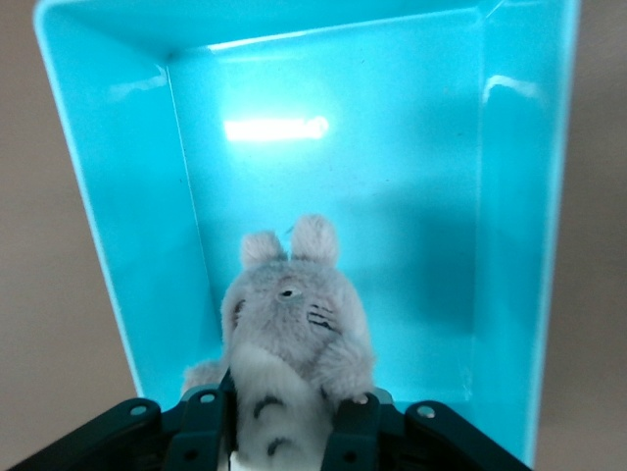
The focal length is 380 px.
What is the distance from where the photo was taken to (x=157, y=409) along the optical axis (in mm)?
113

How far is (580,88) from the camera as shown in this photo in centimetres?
23.9

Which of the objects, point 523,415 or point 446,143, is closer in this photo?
point 523,415

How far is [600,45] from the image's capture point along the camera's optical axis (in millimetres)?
230

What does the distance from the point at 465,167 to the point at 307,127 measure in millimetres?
116

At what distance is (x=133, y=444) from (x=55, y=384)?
1.255 ft

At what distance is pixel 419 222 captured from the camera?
28.2cm

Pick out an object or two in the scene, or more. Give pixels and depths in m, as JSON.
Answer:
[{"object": "light blue container", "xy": [118, 217], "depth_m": 0.230}, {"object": "grey plush animal", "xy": [295, 324], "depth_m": 0.126}]

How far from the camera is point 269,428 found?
113 mm

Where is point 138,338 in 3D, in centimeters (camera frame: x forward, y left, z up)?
(24.6, 11.6, -6.4)

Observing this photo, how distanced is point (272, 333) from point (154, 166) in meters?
0.188

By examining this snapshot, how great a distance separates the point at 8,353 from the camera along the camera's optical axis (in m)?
0.393

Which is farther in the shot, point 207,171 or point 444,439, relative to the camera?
point 207,171

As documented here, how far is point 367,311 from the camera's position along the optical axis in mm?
311

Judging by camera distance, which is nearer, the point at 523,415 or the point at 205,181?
the point at 523,415

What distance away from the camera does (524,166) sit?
198 millimetres

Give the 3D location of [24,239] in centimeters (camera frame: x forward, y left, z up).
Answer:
(34.6, 26.8, 0.0)

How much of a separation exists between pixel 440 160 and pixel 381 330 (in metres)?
0.143
